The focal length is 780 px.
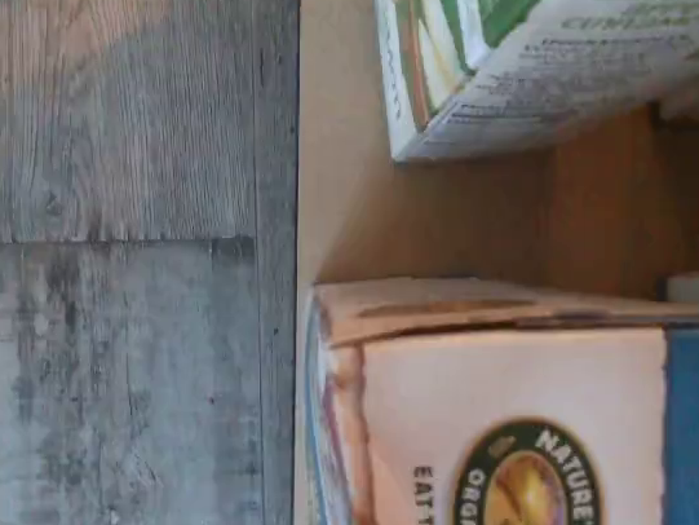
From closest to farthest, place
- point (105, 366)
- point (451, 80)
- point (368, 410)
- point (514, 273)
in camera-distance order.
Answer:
1. point (368, 410)
2. point (451, 80)
3. point (514, 273)
4. point (105, 366)

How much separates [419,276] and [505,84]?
0.152 m

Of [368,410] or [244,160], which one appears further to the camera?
[244,160]

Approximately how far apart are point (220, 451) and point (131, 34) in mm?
211

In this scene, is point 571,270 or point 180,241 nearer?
point 571,270

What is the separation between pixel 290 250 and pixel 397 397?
0.926 ft

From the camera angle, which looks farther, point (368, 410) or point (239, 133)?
point (239, 133)

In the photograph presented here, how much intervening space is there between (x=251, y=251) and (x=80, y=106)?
11.0 centimetres

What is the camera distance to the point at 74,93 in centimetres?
38.6

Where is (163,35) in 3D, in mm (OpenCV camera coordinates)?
(-92, -112, 387)

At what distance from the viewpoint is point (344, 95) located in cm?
30.8

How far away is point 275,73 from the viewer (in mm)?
387

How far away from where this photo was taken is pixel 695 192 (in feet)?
1.034

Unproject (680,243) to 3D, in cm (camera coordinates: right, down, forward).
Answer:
(13.2, -0.7, 31.5)

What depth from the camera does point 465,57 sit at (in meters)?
0.155

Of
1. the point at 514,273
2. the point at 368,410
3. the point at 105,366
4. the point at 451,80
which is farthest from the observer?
the point at 105,366

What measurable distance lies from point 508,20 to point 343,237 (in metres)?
0.188

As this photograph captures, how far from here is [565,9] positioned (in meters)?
0.116

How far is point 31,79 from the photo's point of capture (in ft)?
1.267

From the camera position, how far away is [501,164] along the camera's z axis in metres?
0.311

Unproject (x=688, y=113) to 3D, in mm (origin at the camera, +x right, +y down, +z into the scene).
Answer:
(124, -54, 290)

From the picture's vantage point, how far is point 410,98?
230mm

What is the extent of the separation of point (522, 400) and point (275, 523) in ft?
1.001
